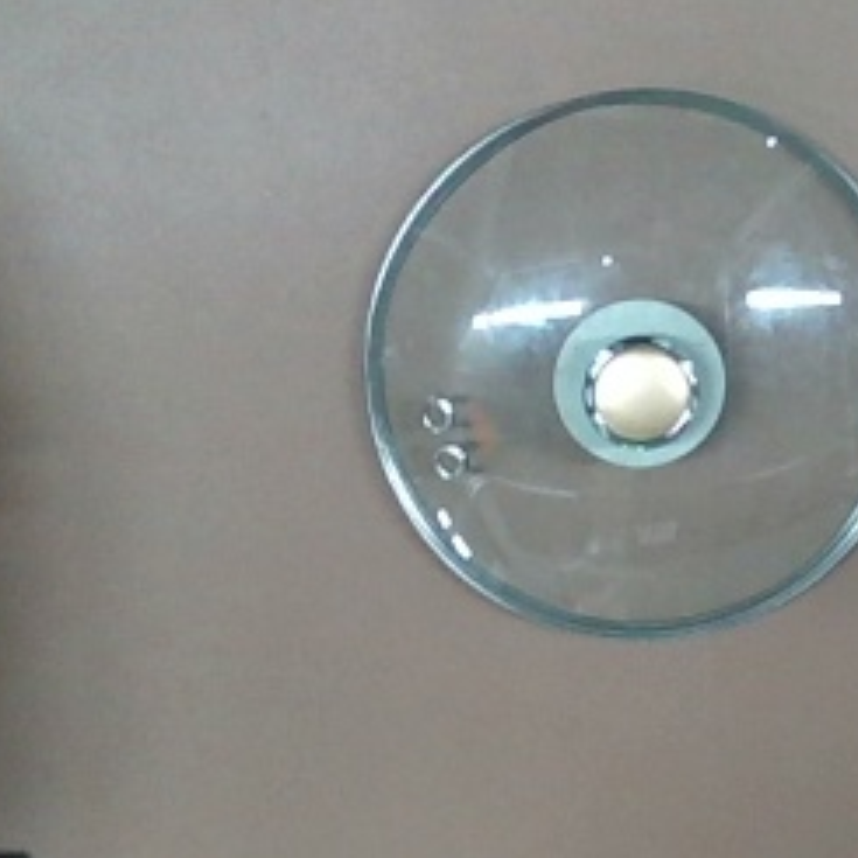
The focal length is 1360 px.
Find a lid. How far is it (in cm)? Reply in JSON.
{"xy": [646, 344], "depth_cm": 54.0}
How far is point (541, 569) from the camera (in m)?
0.613
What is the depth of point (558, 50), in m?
0.576
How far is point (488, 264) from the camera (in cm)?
59.2
